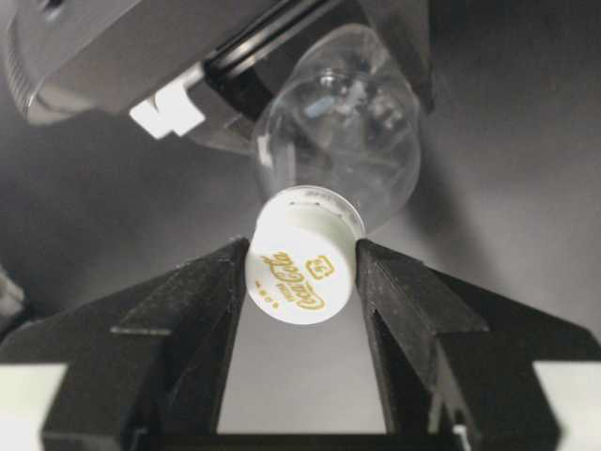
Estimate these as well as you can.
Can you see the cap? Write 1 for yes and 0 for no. 1
